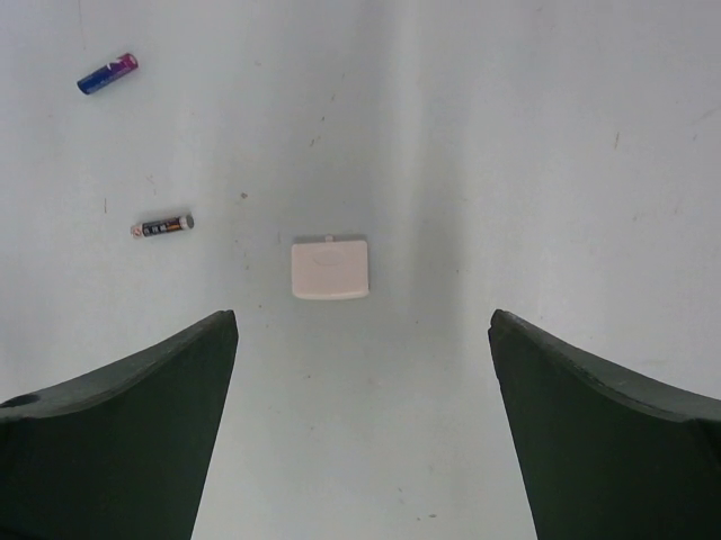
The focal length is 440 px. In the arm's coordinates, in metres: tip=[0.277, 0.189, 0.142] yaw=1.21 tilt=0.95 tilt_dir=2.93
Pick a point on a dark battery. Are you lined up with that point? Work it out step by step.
Dark battery: pixel (124, 64)
Going straight down, the gripper lands at: (406, 309)
Gap right in the image: about -0.185 m
Gap up in the image: about 0.165 m
Image right, in the arm's axes = (cos(yaw), sin(yaw)) = (cos(1.21), sin(1.21)) = (0.353, 0.936)
Image up, in the arm's axes = (-sin(yaw), cos(yaw)) = (-0.936, 0.353)
Move = gap right * image right + gap up * image up = -0.185 * (0.353, 0.936) + 0.165 * (-0.936, 0.353) = (-0.220, -0.115) m
Goal = tip + move = (0.277, 0.189) + (-0.220, -0.115) = (0.057, 0.074) m
Distance to move = sqrt((-0.220)^2 + (-0.115)^2) = 0.248 m
Lined up (within 0.02 m)? 0.248 >= 0.02, so no
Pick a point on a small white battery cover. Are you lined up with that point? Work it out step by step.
Small white battery cover: pixel (329, 270)
Going straight down, the gripper lands at: (406, 309)
Gap right in the image: about -0.048 m
Gap up in the image: about 0.025 m
Image right, in the arm's axes = (cos(yaw), sin(yaw)) = (cos(1.21), sin(1.21)) = (0.353, 0.936)
Image up, in the arm's axes = (-sin(yaw), cos(yaw)) = (-0.936, 0.353)
Move = gap right * image right + gap up * image up = -0.048 * (0.353, 0.936) + 0.025 * (-0.936, 0.353) = (-0.040, -0.036) m
Goal = tip + move = (0.277, 0.189) + (-0.040, -0.036) = (0.237, 0.153) m
Distance to move = sqrt((-0.040)^2 + (-0.036)^2) = 0.054 m
Lined up (within 0.02 m)? 0.054 >= 0.02, so no
